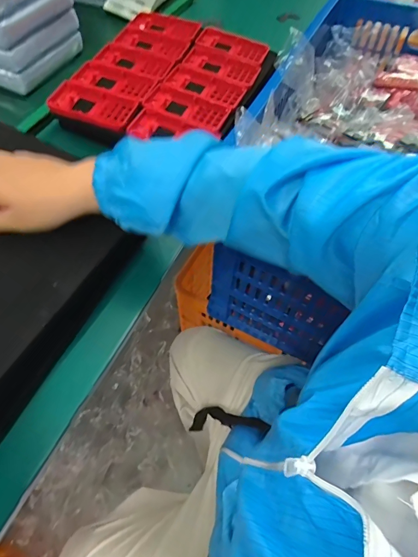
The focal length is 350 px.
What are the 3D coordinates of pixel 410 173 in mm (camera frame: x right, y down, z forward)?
(135, -71, 241)

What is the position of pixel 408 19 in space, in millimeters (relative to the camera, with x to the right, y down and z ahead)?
(457, -592, 823)

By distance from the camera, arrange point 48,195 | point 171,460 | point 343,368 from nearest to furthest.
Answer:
1. point 343,368
2. point 48,195
3. point 171,460

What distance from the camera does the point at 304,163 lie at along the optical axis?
0.29 m

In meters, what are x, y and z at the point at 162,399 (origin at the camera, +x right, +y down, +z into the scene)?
(-0.141, 0.367, 1.066)

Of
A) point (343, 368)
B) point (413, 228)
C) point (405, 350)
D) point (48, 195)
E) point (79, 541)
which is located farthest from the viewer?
point (79, 541)

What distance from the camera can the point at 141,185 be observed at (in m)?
0.32

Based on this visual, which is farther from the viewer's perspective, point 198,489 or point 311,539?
point 198,489

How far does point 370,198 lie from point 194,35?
1.742 ft

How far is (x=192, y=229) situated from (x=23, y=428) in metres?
0.28

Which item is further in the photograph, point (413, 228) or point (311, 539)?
point (413, 228)

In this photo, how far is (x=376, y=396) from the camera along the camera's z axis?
169mm

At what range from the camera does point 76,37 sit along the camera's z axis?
2.020ft

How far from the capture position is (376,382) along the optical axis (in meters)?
0.17

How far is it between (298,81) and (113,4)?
0.41 m

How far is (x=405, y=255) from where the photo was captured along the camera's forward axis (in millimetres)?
234

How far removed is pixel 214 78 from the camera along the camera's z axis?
1.882 ft

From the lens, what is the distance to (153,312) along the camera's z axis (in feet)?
3.91

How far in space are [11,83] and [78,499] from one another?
0.91 m

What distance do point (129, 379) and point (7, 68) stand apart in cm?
82.0

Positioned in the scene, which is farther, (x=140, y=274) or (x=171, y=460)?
(x=171, y=460)

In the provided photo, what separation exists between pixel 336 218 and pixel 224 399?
1.401 ft

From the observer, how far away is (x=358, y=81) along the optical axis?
0.72 m
